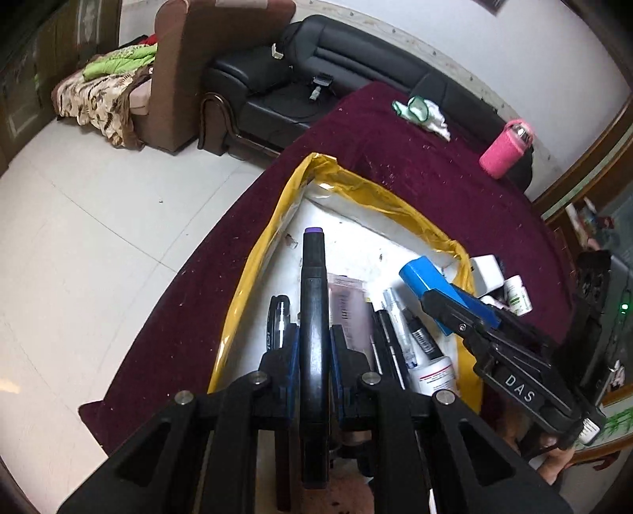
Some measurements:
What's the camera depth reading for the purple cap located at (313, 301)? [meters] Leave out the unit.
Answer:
0.125
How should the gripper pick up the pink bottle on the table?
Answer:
Grip its sides gently and lift straight up.
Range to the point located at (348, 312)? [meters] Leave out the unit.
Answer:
0.149
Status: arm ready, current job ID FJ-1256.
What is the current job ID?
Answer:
FJ-1256
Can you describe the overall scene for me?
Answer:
A black gripper is reaching over a table covered with a dark maroon cloth, where a yellow-rimmed tray holds pens, tubes and other small items. A pink bottle and a green and white cloth sit farther back on the table. Behind it are a black sofa, a brown chair and a pale tiled floor.
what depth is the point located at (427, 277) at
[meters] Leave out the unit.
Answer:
0.173
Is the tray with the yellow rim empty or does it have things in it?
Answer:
It has things in it.
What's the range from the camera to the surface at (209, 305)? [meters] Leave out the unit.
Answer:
0.144
